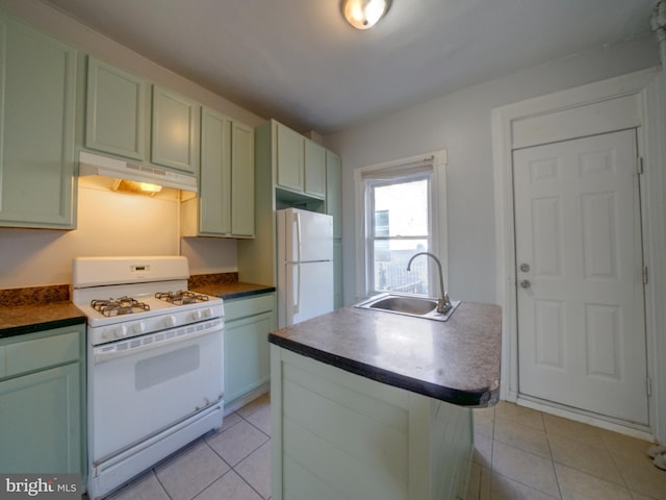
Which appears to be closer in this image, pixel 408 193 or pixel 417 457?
pixel 417 457

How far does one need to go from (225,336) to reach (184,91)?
2119 mm

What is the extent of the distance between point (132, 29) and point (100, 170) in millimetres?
1047

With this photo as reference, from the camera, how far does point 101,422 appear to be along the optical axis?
1.24 m

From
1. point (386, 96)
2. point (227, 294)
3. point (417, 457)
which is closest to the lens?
point (417, 457)

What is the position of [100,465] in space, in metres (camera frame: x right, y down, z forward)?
(-1.15, 1.06, 1.23)

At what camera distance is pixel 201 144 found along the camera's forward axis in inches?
80.0

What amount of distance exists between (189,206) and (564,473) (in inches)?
121

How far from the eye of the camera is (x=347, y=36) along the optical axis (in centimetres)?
172

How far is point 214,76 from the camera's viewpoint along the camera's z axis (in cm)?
214

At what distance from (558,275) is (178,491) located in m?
2.84

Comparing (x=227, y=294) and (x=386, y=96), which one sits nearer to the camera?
(x=227, y=294)

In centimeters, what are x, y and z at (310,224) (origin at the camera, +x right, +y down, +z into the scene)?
(-21, -24, 233)

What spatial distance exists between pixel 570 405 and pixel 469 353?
6.29 feet

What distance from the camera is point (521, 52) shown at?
187cm

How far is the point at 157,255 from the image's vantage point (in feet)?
6.75

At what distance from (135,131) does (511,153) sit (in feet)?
9.40

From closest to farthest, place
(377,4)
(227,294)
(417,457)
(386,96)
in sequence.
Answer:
(417,457) < (377,4) < (227,294) < (386,96)

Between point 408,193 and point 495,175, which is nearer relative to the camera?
point 495,175

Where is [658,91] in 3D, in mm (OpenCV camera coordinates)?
(2105, -1027, 1611)

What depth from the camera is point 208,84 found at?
225 cm

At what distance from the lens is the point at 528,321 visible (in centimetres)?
204

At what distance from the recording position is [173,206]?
216 centimetres
